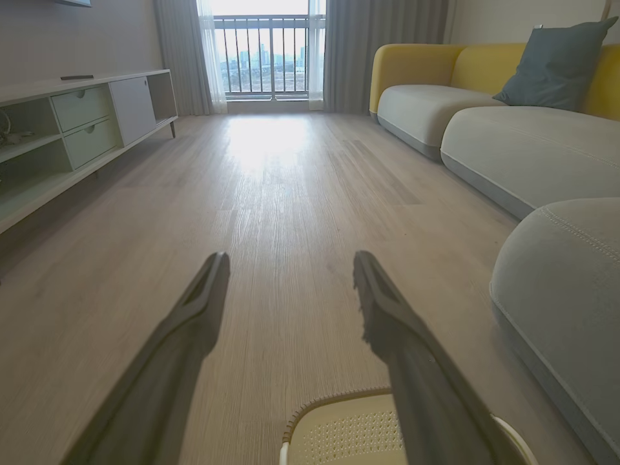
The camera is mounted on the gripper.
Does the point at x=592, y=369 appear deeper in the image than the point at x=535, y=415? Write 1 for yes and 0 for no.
0
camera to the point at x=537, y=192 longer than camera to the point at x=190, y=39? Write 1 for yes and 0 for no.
0
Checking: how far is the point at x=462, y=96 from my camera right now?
I'd estimate 1833 mm.
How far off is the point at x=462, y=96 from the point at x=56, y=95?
About 1974 mm, straight-line.
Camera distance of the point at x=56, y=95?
Around 1093 mm.
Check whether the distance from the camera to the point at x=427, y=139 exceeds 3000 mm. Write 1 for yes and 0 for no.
0
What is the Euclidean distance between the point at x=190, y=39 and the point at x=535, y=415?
roughly 3533 mm
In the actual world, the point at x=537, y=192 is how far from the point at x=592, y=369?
Around 792 mm.
